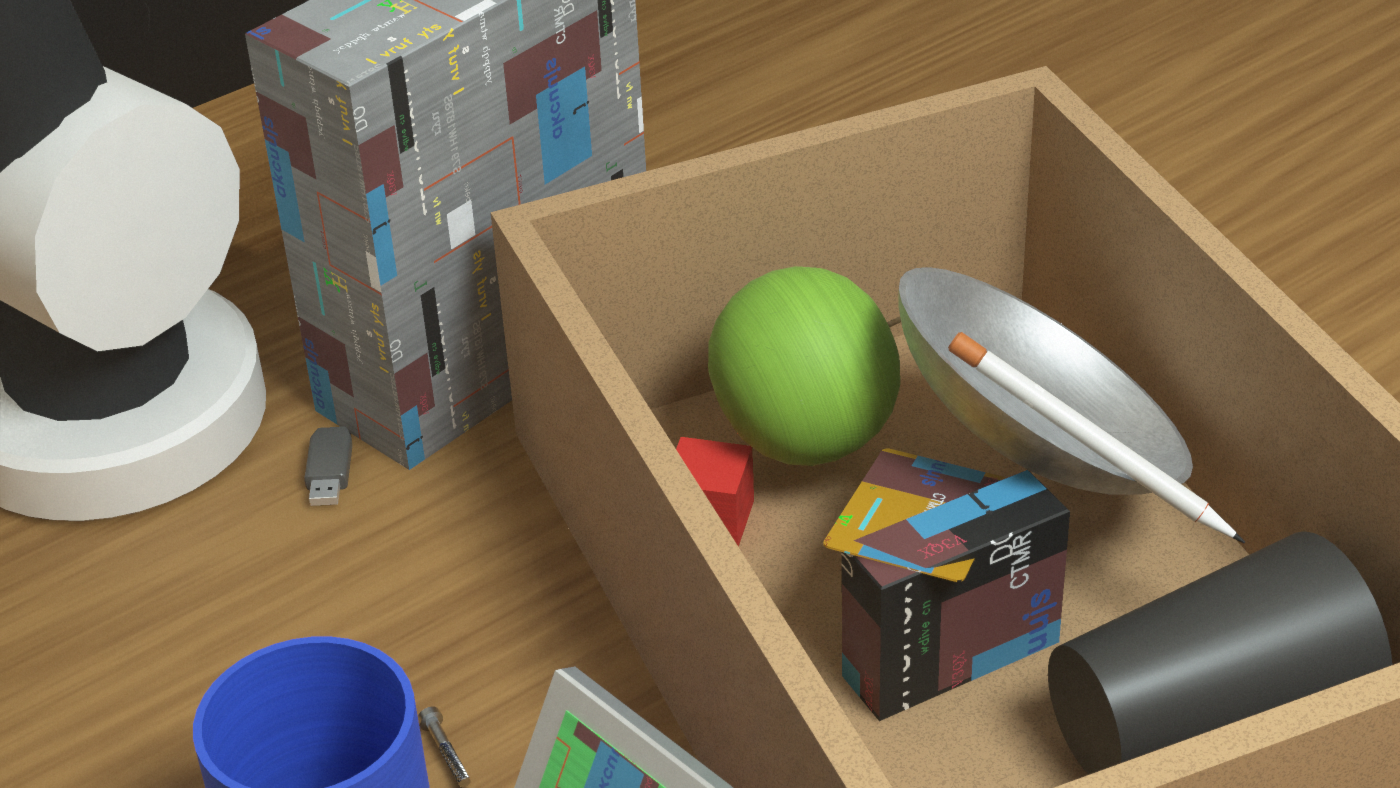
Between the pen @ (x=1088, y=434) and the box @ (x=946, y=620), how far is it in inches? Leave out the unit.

3.4

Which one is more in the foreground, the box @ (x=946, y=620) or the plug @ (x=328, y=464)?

box

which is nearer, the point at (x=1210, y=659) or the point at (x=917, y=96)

point at (x=1210, y=659)

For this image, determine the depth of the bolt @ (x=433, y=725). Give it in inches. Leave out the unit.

35.0

